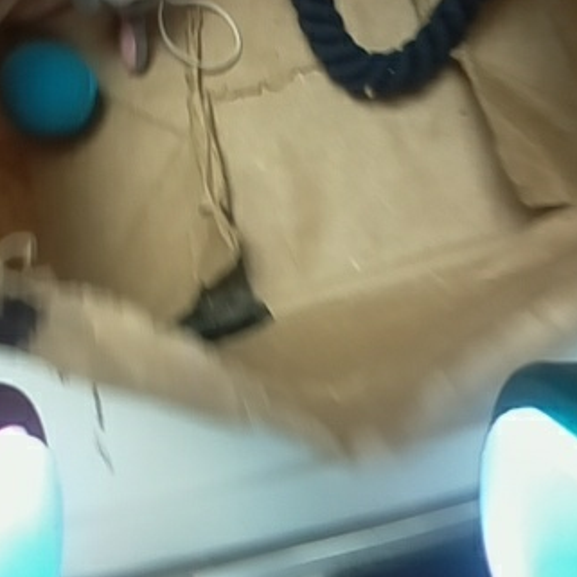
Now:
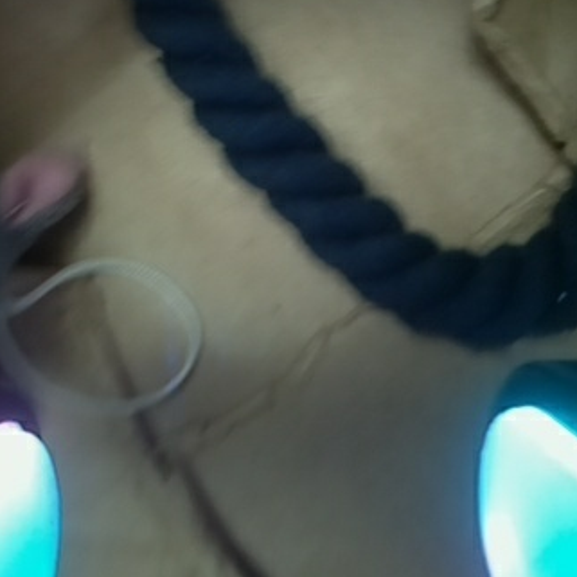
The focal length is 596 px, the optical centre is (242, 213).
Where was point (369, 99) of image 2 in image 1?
out of view
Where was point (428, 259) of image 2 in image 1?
[346, 42]
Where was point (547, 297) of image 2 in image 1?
[386, 71]
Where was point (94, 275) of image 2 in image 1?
[206, 8]
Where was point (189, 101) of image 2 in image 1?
out of view
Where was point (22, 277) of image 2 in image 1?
out of view
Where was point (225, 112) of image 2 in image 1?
out of view
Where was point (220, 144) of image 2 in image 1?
out of view
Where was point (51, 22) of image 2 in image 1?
out of view
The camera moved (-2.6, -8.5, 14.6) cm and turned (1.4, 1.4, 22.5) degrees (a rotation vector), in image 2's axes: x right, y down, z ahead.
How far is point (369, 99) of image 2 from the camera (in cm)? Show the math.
Same point in image 1: out of view, so can't triangulate
Depth by eye ≈ 12.1 cm
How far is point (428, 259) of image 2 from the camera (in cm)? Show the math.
Same point in image 1: (346, 42)
Lens distortion: small
Corrected for the turn = (346, 42) rotated by (-1.4, -1.4, -22.5) degrees = (261, 34)
Disparity in y = 34 - 259 = -225 px
Pixels from centre = 34 - 213 = -179 px
Depth = (focal length * move down - pixels from centre * move ahead) / disparity = (596 * (-8.5) - (-179) * 14.6) / (-225) = (-5066 - (-2613.4)) / (-225) = -2452.6 / (-225) = 10.9 cm
